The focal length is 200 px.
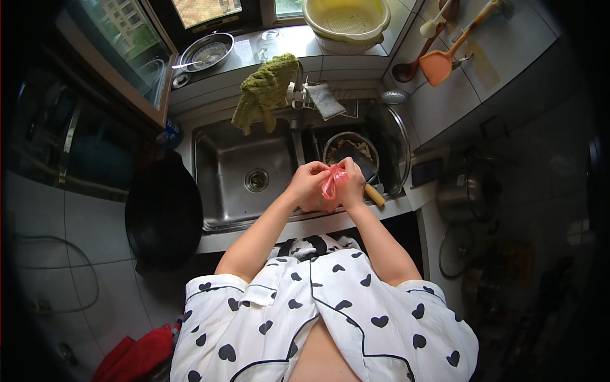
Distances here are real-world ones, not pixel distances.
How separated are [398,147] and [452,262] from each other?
51.6cm

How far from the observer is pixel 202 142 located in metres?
0.719

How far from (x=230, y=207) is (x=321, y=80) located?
0.644 m

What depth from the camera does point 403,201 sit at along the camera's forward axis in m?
0.626

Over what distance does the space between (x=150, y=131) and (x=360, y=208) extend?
61.1 centimetres

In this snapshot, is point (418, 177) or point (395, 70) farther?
point (418, 177)

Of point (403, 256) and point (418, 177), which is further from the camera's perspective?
point (418, 177)

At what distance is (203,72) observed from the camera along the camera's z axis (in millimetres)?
500

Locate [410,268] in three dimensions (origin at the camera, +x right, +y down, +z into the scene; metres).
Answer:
(0.213, 0.161, 0.311)

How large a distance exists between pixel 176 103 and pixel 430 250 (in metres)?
1.114

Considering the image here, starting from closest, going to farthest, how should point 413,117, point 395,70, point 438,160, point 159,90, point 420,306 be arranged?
point 420,306 → point 159,90 → point 395,70 → point 413,117 → point 438,160

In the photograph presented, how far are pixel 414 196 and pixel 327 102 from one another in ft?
1.479

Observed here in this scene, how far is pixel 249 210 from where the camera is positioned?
0.824m

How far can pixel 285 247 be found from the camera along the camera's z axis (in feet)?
1.684

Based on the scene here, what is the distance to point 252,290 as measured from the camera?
0.823 ft

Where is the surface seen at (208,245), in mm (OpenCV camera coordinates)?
(-311, 201, 582)

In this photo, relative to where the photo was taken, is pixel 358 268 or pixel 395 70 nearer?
pixel 358 268

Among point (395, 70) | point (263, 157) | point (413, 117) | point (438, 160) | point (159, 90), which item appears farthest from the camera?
point (263, 157)

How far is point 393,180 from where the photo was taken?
2.195 feet

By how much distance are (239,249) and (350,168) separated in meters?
0.292

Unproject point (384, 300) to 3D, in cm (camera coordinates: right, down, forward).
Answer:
(11.7, 16.0, 22.0)

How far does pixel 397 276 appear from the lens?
315mm

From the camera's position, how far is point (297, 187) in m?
0.424
